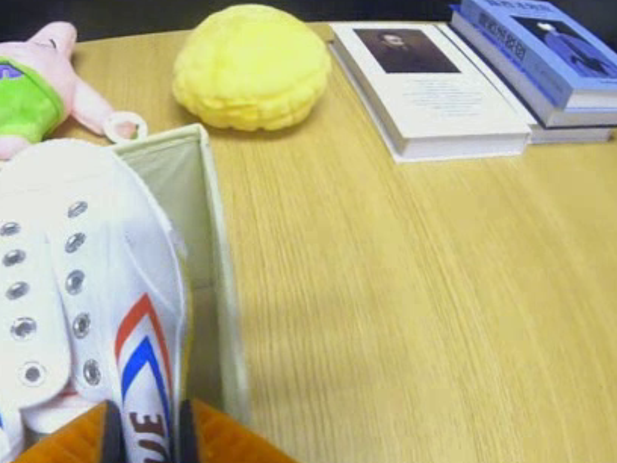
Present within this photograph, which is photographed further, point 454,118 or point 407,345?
point 454,118

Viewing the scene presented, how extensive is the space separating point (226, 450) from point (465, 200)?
408mm

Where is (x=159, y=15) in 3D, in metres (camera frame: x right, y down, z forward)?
(-0.215, -0.393, 0.691)

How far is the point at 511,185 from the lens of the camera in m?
0.492

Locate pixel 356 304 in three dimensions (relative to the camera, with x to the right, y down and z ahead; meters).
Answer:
(0.038, 0.063, 0.377)

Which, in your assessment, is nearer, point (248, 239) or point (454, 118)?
point (248, 239)

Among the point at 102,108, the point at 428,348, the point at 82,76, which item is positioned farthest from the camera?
the point at 82,76

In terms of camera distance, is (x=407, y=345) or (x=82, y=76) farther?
(x=82, y=76)

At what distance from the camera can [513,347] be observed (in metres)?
0.364

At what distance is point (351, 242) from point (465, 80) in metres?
0.293

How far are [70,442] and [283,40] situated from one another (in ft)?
1.455

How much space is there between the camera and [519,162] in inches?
20.37

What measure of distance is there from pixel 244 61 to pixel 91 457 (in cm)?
41.0

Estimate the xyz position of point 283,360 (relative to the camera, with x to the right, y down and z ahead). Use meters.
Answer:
(-0.013, 0.102, 0.336)

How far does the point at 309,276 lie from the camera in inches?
15.36

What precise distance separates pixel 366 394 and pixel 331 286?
0.101 m

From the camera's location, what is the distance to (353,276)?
39.5 centimetres

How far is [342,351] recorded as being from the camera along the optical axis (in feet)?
1.140

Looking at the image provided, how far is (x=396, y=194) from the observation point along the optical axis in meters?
0.468

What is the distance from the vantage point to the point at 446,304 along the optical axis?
38.6 centimetres

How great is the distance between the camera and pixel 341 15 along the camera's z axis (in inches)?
29.69

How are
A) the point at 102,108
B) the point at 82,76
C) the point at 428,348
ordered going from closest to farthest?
the point at 428,348 → the point at 102,108 → the point at 82,76

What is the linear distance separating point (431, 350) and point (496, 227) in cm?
16.2
